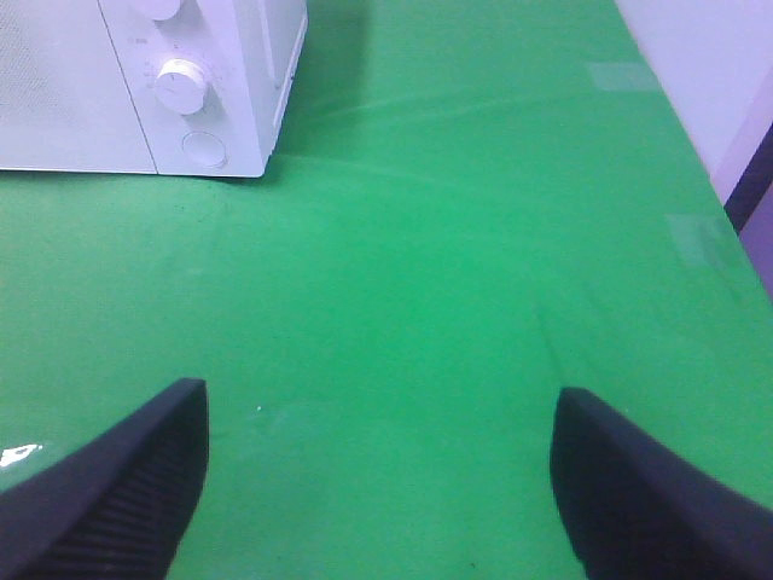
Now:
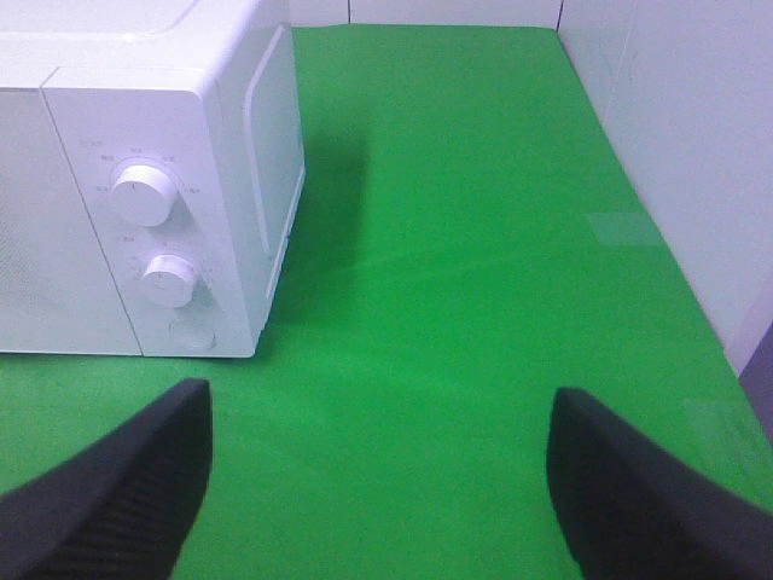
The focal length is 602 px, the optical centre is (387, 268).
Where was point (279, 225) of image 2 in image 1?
[283, 59]
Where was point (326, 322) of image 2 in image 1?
[331, 153]
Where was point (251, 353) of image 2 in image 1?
[261, 172]
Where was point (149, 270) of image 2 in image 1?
[161, 72]
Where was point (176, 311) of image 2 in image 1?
[189, 121]
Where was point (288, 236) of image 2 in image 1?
[292, 77]
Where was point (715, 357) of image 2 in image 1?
[700, 183]
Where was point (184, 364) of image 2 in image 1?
[196, 185]
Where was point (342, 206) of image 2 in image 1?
[344, 54]
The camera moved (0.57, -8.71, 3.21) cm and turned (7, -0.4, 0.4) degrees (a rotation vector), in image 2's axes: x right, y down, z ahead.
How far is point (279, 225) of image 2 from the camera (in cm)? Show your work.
Match in image 1: (283, 59)
Lens distortion: small
With the camera's turn undone = (283, 59) rotated by (-7, 0.4, -0.4) degrees = (290, 139)
Disparity in y = 139 - 225 = -86 px
Pixels from centre = 139 - 268 = -129 px
Depth = (focal length × move down - pixels from centre × move ahead) / disparity = (602 × (-8.71) - (-129) × 3.21) / (-86) = (-5243.42 - (-414.09)) / (-86) = -4829.33 / (-86) = 56.2 cm
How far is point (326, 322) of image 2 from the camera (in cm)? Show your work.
Match in image 1: (331, 153)
Lens distortion: small
With the camera's turn undone = (331, 153) rotated by (-7, 0.4, -0.4) degrees = (336, 228)
Disparity in y = 228 - 322 = -94 px
Pixels from centre = 228 - 268 = -40 px
Depth = (focal length × move down - pixels from centre × move ahead) / disparity = (602 × (-8.71) - (-40) × 3.21) / (-94) = (-5243.42 - (-128.4)) / (-94) = -5115.02 / (-94) = 54.4 cm
